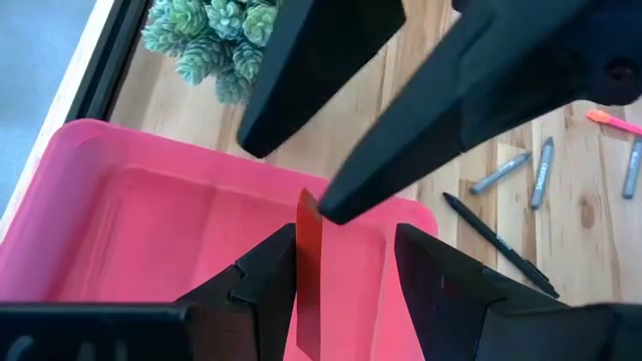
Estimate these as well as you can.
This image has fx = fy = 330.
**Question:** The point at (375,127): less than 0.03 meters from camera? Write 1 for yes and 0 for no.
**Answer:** 0

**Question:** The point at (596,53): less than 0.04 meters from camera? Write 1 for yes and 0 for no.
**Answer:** 0

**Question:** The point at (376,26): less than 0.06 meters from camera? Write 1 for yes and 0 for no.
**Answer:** 0

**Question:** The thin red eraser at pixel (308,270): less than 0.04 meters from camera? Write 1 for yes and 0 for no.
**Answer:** 0

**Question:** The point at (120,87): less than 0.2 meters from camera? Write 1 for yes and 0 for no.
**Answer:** 0

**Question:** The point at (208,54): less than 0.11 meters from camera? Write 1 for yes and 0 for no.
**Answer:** 0

